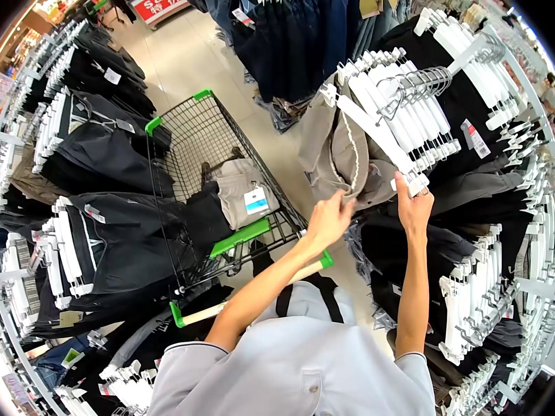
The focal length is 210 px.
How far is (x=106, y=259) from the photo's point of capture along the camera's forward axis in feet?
1.564

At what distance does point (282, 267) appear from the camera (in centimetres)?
41.6

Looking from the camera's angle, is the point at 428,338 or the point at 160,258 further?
the point at 160,258

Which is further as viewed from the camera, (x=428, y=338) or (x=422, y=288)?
(x=428, y=338)

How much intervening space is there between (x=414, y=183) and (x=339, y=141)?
25.0 cm

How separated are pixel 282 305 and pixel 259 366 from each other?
0.236 metres

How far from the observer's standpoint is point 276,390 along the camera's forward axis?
18.3 cm

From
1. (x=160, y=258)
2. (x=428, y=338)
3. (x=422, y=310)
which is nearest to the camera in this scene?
(x=422, y=310)

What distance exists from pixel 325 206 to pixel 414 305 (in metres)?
0.286

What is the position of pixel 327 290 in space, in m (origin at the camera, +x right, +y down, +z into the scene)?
(0.153, 0.245, 0.589)

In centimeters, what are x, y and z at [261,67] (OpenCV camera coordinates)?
(-6.4, -63.7, 80.5)

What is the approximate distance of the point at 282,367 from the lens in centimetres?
23.1

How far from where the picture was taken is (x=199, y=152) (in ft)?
3.614

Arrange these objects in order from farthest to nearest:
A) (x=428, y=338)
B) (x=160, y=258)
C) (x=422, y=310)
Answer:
(x=160, y=258)
(x=428, y=338)
(x=422, y=310)

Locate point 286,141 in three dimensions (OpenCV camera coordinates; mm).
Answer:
(73, -511, 1564)

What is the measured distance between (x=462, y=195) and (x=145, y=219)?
107.7 centimetres

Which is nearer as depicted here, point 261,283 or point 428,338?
point 261,283

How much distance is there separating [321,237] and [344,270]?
3.925 ft

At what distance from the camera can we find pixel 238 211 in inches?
35.51

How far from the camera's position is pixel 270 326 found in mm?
338

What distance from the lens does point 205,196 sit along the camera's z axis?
902 millimetres

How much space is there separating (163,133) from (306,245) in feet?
3.146

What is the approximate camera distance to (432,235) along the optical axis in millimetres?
497
